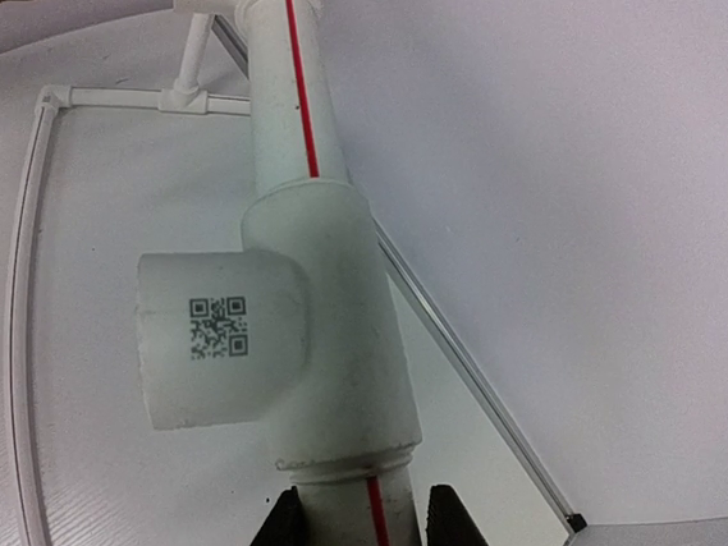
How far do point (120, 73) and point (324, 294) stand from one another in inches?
25.44

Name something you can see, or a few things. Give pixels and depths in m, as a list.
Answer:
- white pipe [283,102]: 0.116 m

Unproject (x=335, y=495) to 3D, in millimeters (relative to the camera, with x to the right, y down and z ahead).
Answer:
(-6, 44, 80)

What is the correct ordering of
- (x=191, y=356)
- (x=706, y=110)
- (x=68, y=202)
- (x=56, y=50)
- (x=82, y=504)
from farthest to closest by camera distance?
(x=56, y=50), (x=68, y=202), (x=82, y=504), (x=706, y=110), (x=191, y=356)

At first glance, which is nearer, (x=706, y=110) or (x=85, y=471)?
(x=706, y=110)

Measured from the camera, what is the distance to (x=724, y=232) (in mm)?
313

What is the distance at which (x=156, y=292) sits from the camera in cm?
7.6

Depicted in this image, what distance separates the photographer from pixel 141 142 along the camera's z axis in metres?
0.516

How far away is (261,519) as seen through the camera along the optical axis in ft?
1.323

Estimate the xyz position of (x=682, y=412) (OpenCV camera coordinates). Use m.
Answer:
(0.374, 0.162, 0.406)

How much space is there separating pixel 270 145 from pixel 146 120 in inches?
20.86

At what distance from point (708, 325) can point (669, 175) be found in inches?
6.33

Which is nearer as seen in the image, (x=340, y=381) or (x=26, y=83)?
(x=340, y=381)

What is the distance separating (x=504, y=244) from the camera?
1.677 feet

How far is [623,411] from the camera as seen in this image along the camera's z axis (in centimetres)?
46.9

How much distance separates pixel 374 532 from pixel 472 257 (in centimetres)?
50.3

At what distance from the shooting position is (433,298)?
2.094 ft

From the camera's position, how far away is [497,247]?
0.521 m
